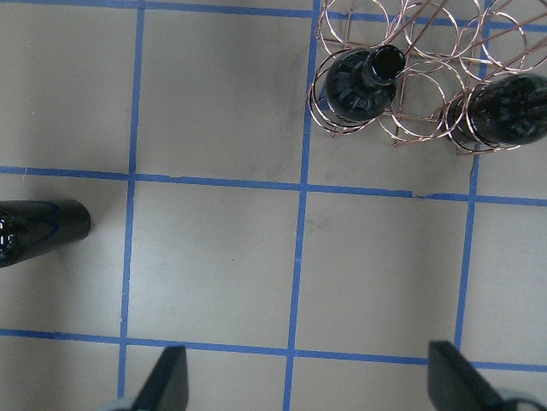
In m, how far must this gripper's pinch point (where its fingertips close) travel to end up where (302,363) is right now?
0.45

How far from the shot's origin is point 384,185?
0.56 meters

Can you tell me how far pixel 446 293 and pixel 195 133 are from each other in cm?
42.4

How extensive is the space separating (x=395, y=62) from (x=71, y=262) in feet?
1.68

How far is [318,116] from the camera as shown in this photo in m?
0.55

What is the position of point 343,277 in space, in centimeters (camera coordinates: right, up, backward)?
(9.2, -10.7, -56.5)

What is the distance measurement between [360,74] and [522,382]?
51.5 centimetres

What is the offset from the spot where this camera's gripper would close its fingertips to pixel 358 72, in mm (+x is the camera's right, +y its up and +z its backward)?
(62, 178, -199)

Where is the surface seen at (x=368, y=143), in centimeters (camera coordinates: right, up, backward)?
(12.6, 8.3, -55.4)

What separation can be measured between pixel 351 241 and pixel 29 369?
509 mm

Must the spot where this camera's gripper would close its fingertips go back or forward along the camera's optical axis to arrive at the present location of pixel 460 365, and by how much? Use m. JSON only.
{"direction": "back", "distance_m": 0.035}

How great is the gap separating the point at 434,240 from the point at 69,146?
21.07 inches

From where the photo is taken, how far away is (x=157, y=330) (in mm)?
574

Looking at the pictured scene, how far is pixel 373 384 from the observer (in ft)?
1.88

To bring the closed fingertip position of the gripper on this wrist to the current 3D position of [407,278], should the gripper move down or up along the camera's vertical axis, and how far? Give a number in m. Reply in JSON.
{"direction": "down", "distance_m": 0.048}

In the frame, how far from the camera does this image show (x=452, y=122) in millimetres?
508

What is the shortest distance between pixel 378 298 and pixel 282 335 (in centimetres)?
14.8

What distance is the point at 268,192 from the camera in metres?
0.56

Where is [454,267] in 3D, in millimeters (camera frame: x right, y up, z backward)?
(250, -92, -562)

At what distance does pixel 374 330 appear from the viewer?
1.865ft

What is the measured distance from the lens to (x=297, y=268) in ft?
1.85

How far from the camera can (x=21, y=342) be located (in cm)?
57.7
